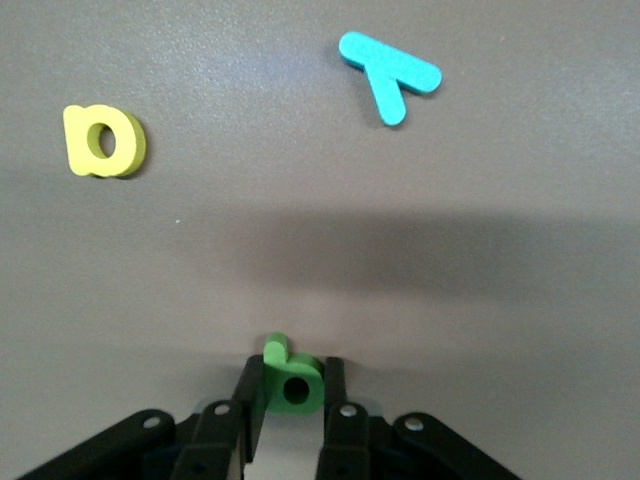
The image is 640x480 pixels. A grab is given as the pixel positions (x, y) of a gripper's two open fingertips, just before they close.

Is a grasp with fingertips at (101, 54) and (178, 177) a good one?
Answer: No

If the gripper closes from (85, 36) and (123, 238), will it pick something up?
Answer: Yes

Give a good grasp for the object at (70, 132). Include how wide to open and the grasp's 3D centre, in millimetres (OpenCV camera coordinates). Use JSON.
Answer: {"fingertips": [[46, 143], [174, 142]], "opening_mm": 47, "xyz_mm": [-77, -36, 138]}

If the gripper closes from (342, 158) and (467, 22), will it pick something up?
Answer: Yes

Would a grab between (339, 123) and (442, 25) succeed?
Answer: Yes

